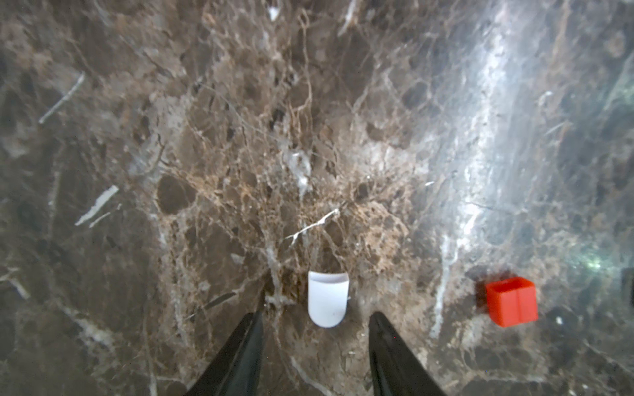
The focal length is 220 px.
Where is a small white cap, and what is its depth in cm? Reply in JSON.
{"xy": [328, 298], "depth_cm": 9.6}
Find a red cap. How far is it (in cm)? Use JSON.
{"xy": [511, 301], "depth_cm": 9.5}
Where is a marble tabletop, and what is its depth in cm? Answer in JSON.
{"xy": [240, 137], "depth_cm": 9.2}
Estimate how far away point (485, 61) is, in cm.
8.6
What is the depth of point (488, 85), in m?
0.088
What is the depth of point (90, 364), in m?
0.110
